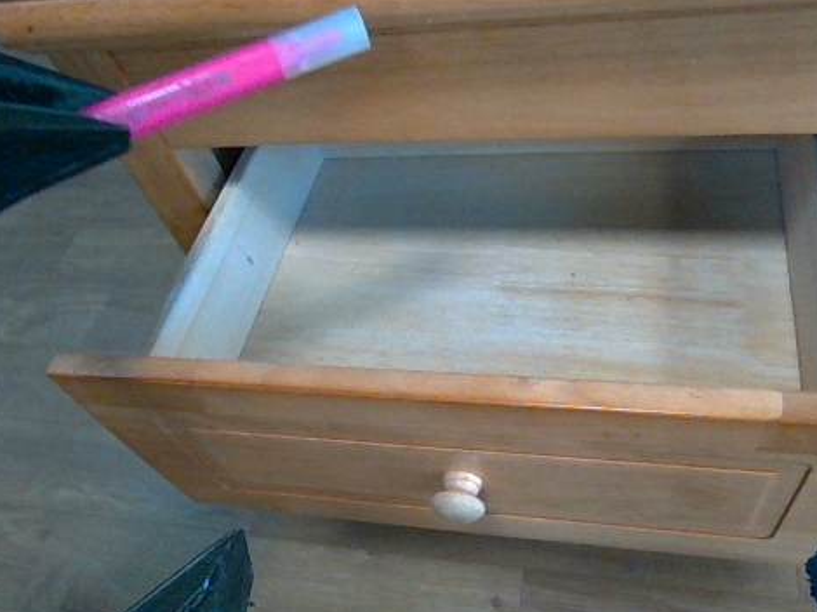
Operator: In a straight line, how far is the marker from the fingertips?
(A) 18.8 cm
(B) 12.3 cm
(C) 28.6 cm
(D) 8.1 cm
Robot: A
